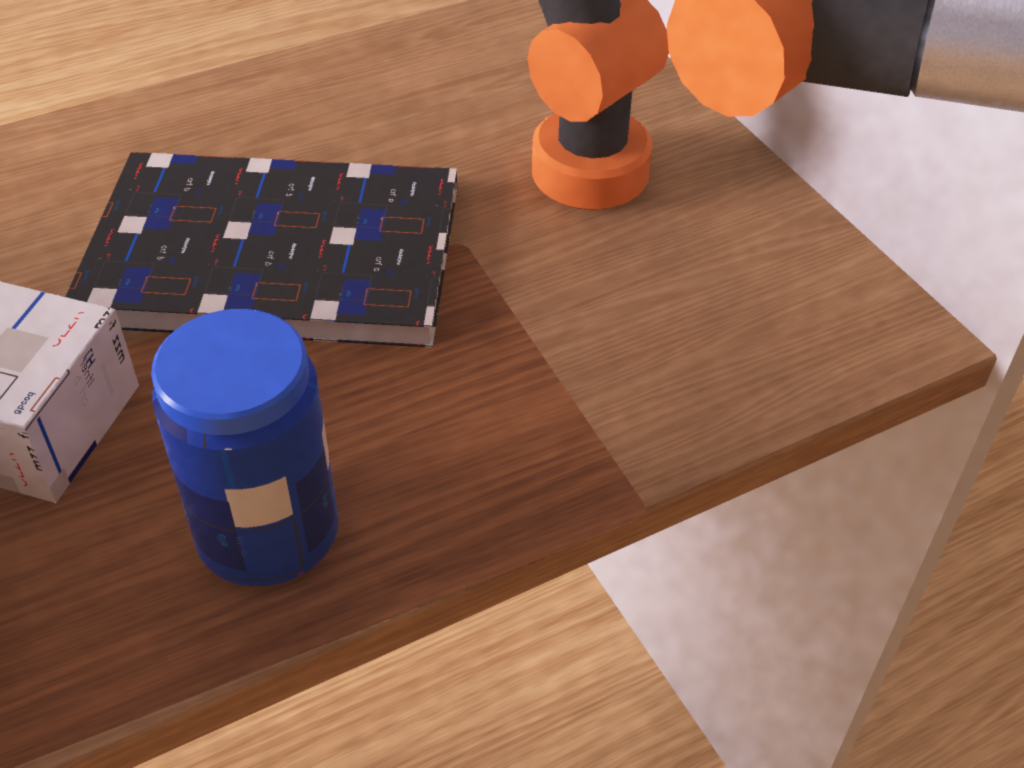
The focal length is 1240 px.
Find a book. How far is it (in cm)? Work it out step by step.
Position in the image: (274, 245)
Opposite edges: (92, 238), (446, 258)
Size in the image = √((446 − 92)² + (258 − 238)²) = 355 px
True size ≈ 23.9 cm
Distance from the camera = focal length × true size ÷ size in the image = 1240 × 23.9 ÷ 355 = 83.5 cm
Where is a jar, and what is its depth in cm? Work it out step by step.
Position in the image: (247, 445)
Opposite edges: (172, 470), (323, 424)
Size in the image = √((323 − 172)² + (470 − 424)²) = 158 px
True size ≈ 7.7 cm
Distance from the camera = focal length × true size ÷ size in the image = 1240 × 7.7 ÷ 158 = 60.4 cm
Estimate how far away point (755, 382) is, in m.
0.781
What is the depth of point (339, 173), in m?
0.888
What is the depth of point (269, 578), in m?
0.664
